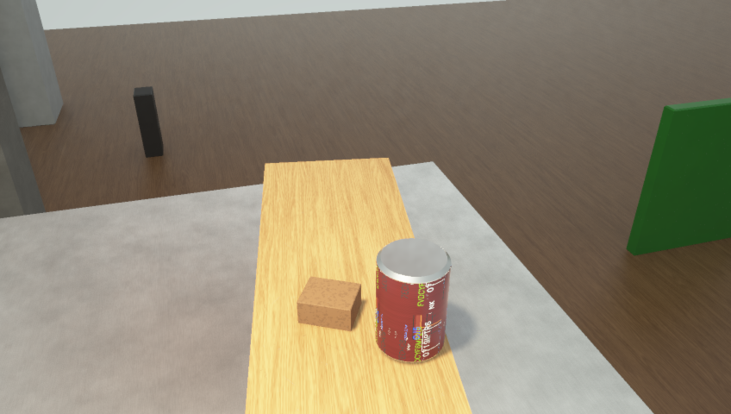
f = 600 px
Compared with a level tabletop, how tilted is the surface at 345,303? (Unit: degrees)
0

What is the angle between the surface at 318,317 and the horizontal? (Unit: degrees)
90

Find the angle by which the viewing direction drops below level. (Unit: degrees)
30

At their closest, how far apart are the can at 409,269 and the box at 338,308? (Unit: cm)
3

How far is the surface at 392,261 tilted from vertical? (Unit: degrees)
90

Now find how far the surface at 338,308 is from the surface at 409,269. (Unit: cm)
11

